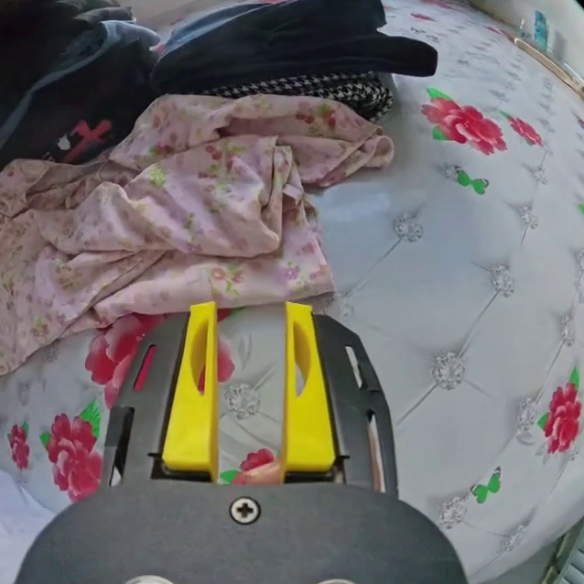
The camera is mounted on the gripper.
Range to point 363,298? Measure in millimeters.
264
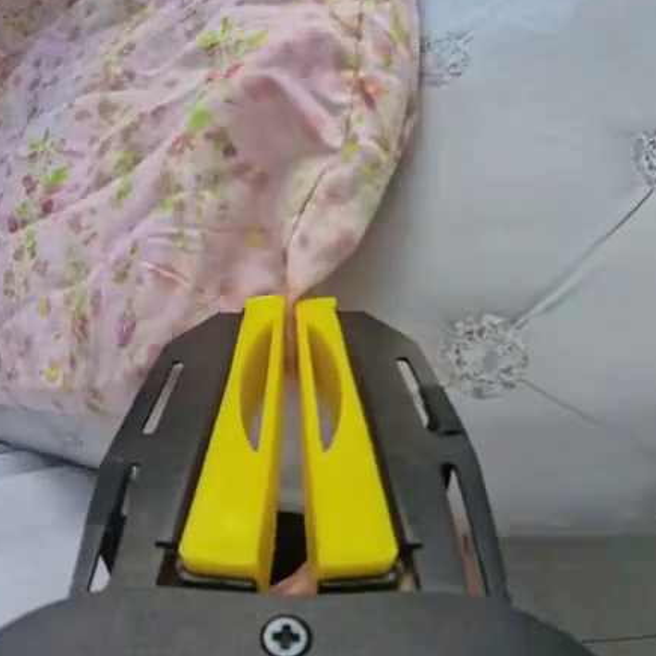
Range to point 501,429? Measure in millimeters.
176
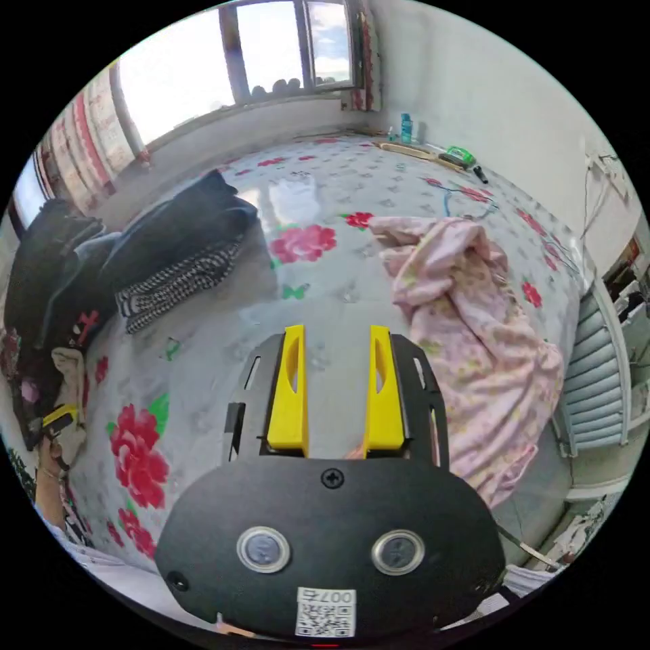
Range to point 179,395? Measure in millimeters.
261
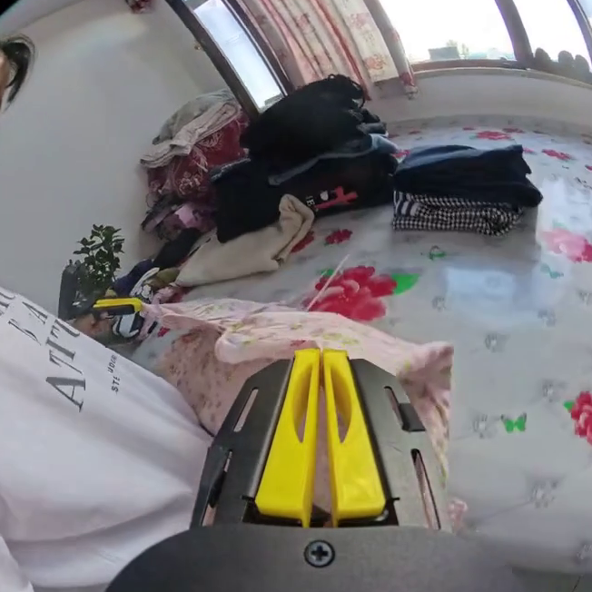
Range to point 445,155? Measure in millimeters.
580
